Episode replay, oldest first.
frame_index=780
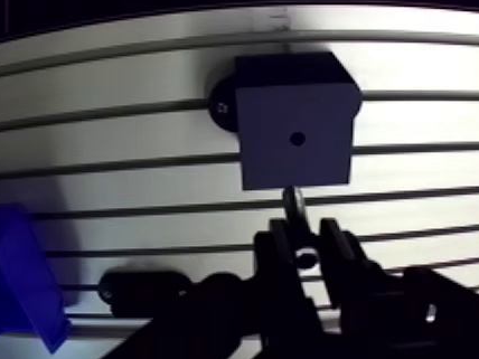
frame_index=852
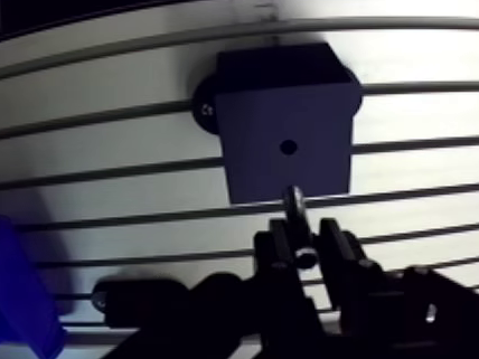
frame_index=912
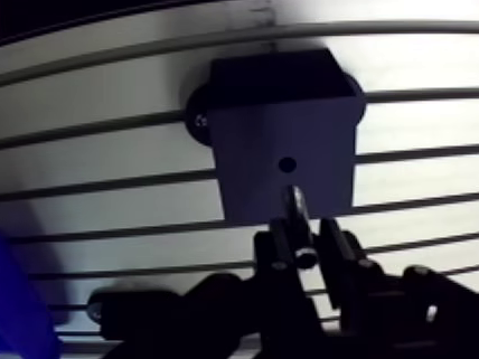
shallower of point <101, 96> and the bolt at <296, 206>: bolt at <296, 206>
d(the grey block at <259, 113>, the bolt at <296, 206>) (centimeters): 5.2
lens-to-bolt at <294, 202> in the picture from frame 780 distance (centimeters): 19.0
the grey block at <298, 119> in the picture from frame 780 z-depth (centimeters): 26.4
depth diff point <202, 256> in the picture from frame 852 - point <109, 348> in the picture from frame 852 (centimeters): -7.1
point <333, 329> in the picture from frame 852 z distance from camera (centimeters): 45.4
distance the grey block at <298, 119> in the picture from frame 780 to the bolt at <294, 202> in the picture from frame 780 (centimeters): 8.8
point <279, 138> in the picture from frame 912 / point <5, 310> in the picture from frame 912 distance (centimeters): 28.5
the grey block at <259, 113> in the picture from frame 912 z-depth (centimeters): 20.6
